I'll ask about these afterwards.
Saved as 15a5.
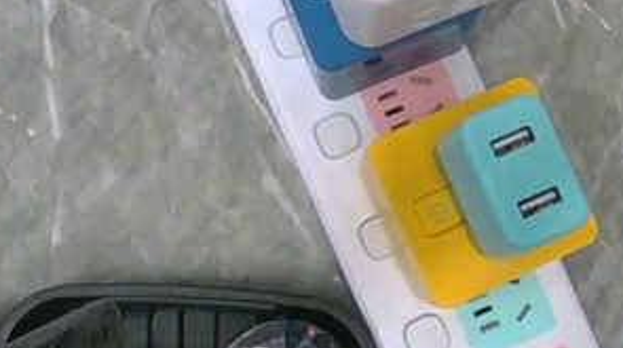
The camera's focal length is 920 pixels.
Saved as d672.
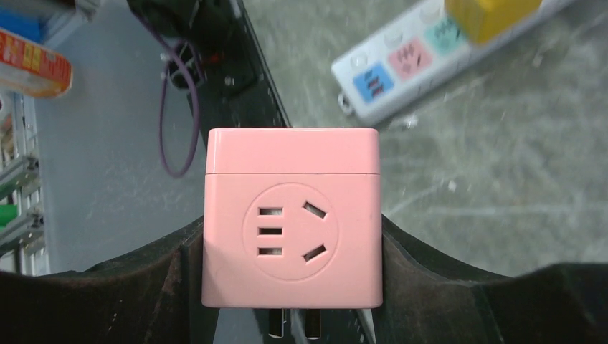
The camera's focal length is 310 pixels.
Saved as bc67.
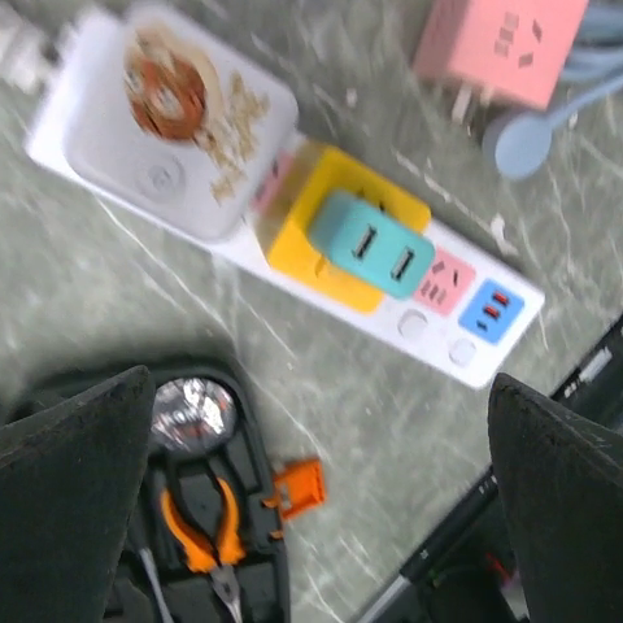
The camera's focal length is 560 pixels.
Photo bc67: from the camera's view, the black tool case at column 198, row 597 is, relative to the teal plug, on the left.
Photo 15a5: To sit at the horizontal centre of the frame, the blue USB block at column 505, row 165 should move left.
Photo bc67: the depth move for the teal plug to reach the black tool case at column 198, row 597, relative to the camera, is farther
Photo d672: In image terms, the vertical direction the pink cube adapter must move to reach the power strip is up.
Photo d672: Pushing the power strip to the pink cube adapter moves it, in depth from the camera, closer
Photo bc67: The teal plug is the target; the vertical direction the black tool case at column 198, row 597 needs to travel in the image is up.
